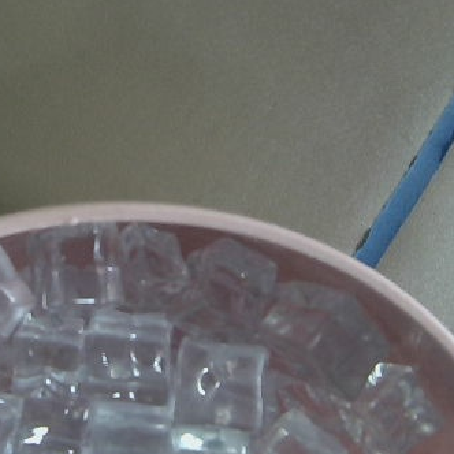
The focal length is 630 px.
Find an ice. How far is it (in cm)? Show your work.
Position in the image: (218, 379)
Edges: (176, 379), (262, 389)
Size in pixels = √((262 − 176)² + (389 − 379)²) = 87 px
Actual size ≈ 2.4 cm
Distance = focal length × actual size / size in pixels = 630 × 2.4 / 87 = 17.4 cm
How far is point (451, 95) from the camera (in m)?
0.230
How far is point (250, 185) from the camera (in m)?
0.229
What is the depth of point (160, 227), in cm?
18.0
